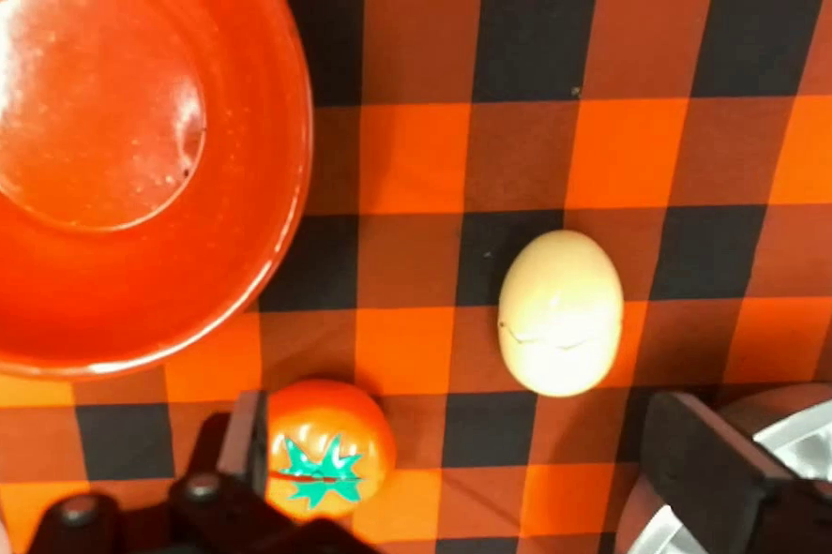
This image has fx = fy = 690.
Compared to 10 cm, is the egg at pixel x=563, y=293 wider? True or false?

False.

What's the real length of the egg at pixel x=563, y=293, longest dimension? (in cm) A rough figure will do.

About 6 cm.

